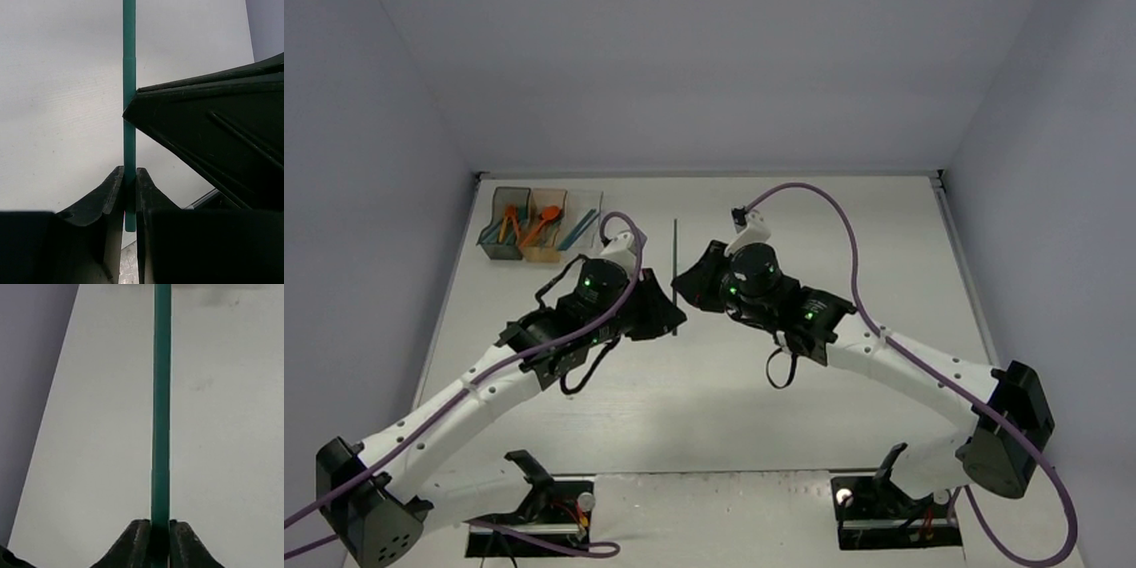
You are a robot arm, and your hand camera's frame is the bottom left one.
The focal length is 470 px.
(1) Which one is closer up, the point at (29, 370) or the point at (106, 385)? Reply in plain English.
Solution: The point at (106, 385) is nearer the lens.
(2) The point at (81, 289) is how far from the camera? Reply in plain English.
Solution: I'd estimate 26 in.
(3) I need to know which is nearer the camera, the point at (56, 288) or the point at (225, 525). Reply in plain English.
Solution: The point at (225, 525), I think.
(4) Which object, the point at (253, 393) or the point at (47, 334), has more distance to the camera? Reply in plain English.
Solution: I think the point at (47, 334).
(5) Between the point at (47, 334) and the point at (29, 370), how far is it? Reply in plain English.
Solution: ~2 in
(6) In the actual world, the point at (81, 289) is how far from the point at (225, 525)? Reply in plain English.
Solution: 16 in or so.
